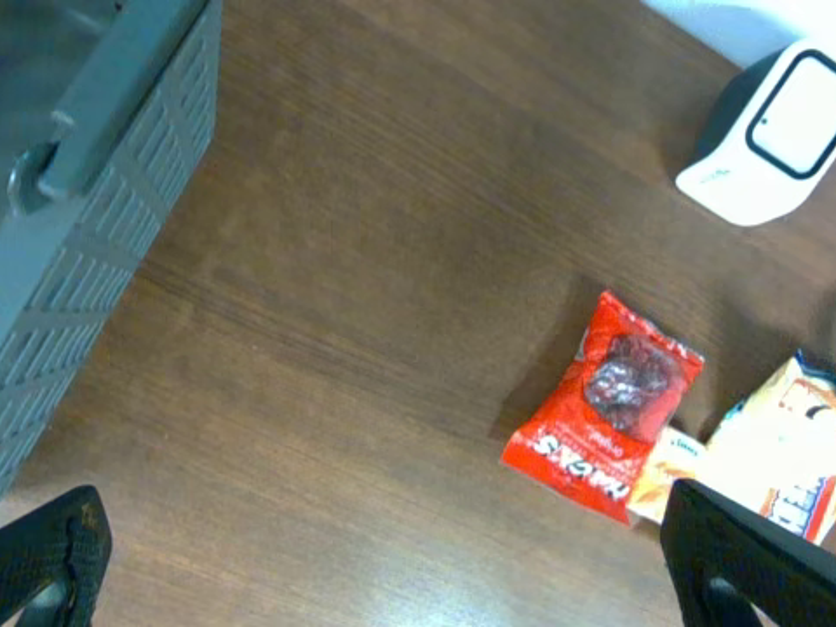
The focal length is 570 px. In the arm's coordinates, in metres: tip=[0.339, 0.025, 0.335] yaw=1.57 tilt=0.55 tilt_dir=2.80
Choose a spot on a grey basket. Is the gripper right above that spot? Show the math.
Grey basket: pixel (96, 185)
Going straight down, the gripper lands at: (297, 385)
Error right in the picture ≈ -0.071 m
Error up in the picture ≈ 0.075 m
Picture right, in the arm's axes = (cos(yaw), sin(yaw)) = (cos(1.57), sin(1.57)) = (0.001, 1.000)
Picture up, in the arm's axes = (-sin(yaw), cos(yaw)) = (-1.000, 0.001)
Move = error right × picture right + error up × picture up = -0.071 × (0.001, 1.000) + 0.075 × (-1.000, 0.001) = (-0.075, -0.071) m
Goal = tip + move = (0.339, 0.025) + (-0.075, -0.071) = (0.264, -0.046) m
Length of the move = √((-0.075)² + (-0.071)²) = 0.103 m
Lined up (within 0.02 m)? 0.103 ≥ 0.02, so no
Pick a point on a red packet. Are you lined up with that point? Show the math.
Red packet: pixel (584, 443)
Going straight down, the gripper lands at: (297, 385)
Error right in the picture ≈ 0.224 m
Error up in the picture ≈ -0.045 m
Picture right, in the arm's axes = (cos(yaw), sin(yaw)) = (cos(1.57), sin(1.57)) = (0.001, 1.000)
Picture up, in the arm's axes = (-sin(yaw), cos(yaw)) = (-1.000, 0.001)
Move = error right × picture right + error up × picture up = 0.224 × (0.001, 1.000) + (-0.045) × (-1.000, 0.001) = (0.045, 0.224) m
Goal = tip + move = (0.339, 0.025) + (0.045, 0.224) = (0.384, 0.249) m
Length of the move = √(0.045² + 0.224²) = 0.228 m
Lined up (within 0.02 m)? 0.228 ≥ 0.02, so no
